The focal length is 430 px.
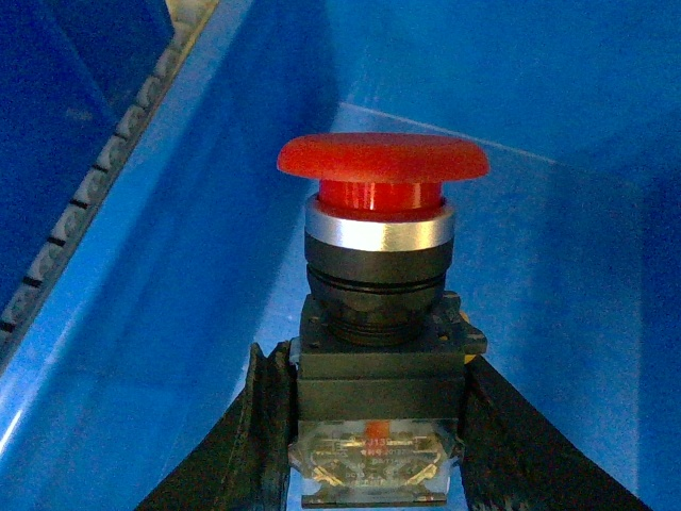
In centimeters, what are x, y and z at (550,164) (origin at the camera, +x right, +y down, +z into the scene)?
(18.7, -8.6, 37.5)

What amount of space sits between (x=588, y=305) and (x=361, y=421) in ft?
1.010

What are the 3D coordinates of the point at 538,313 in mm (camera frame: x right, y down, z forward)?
(150, 40, 320)

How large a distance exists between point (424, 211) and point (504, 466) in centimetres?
4.6

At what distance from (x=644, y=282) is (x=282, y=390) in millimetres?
363

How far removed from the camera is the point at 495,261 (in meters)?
0.334

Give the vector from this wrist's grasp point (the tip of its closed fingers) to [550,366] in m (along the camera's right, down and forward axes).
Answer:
(0.144, 0.055, 0.205)

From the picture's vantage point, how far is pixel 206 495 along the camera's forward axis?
6.0 centimetres

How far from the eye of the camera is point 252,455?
0.068 meters

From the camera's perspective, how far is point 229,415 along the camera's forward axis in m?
0.073

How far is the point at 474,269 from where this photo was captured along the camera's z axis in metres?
0.330

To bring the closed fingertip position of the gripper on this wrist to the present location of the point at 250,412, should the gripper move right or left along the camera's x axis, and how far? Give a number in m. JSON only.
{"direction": "left", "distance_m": 0.023}

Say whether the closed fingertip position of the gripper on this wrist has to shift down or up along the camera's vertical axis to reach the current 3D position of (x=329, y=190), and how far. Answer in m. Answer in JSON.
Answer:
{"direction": "up", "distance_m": 0.036}

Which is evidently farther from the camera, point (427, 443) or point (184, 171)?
point (184, 171)

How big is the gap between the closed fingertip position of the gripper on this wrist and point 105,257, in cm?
11.4

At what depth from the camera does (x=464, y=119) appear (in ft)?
1.180

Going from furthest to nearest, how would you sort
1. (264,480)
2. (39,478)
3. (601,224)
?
(601,224)
(39,478)
(264,480)

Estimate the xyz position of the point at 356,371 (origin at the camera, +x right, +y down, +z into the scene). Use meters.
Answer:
(0.003, 0.022, 0.083)

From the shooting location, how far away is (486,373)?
8.2cm

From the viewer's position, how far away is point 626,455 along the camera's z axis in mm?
287

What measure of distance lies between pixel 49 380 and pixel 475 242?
0.291 m

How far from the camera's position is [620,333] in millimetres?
321

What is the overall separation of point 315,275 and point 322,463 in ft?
0.124

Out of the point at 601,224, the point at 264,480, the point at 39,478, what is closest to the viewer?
the point at 264,480

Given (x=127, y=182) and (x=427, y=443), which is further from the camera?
(x=127, y=182)

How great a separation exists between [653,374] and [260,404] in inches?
13.30

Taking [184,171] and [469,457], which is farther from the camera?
[184,171]
